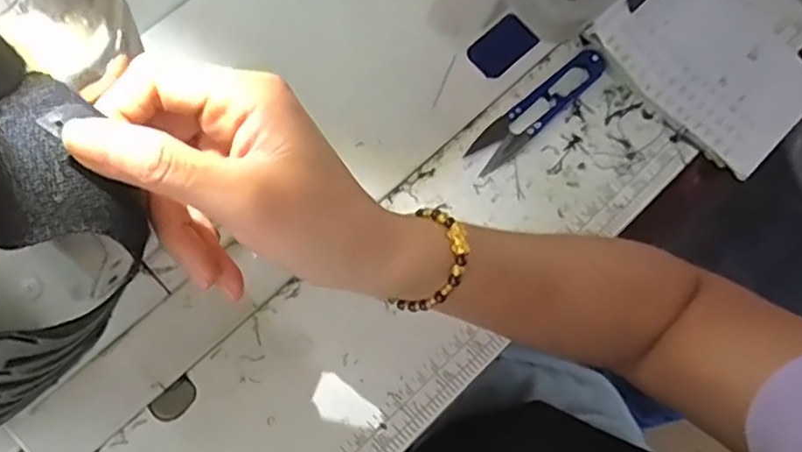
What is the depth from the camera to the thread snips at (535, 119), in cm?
43.7
